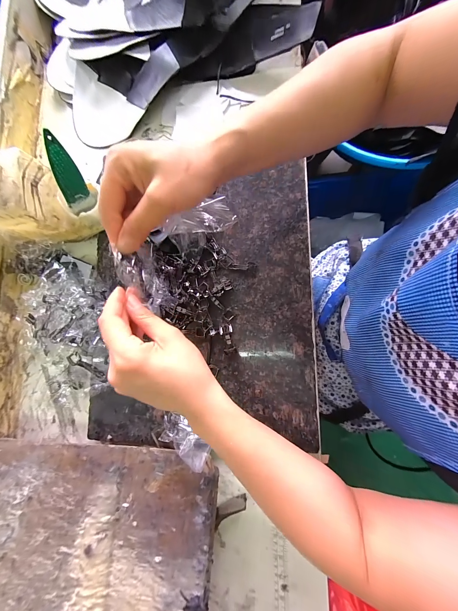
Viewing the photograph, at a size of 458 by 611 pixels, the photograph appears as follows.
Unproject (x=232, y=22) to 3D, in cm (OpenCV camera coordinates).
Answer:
(0.7, -49.5, 40.2)

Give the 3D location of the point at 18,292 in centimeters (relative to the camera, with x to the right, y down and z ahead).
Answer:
(-40.1, -2.5, 43.8)

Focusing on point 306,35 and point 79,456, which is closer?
point 79,456

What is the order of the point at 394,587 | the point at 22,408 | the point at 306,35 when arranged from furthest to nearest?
the point at 22,408 → the point at 306,35 → the point at 394,587

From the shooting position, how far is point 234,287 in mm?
360

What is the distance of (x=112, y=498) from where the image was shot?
311 mm

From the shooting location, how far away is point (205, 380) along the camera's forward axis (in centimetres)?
20.9

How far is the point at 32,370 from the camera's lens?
0.42 meters

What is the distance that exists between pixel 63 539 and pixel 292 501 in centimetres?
32.3

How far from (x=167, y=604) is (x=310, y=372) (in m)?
0.34

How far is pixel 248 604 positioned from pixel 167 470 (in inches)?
9.08

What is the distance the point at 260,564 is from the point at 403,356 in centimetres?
36.9

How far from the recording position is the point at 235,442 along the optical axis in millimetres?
202

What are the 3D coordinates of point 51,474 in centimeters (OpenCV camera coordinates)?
(-24.3, 23.2, 31.5)

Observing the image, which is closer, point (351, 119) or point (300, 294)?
point (351, 119)

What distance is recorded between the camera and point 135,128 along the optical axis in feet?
1.47

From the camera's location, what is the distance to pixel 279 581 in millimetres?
329

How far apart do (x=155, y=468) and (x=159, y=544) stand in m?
0.09

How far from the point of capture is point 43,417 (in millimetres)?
411

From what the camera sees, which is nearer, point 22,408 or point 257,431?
point 257,431

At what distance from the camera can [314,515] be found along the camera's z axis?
0.20 m

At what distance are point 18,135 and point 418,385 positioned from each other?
0.74 meters

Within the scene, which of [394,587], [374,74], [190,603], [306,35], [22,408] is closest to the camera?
[394,587]
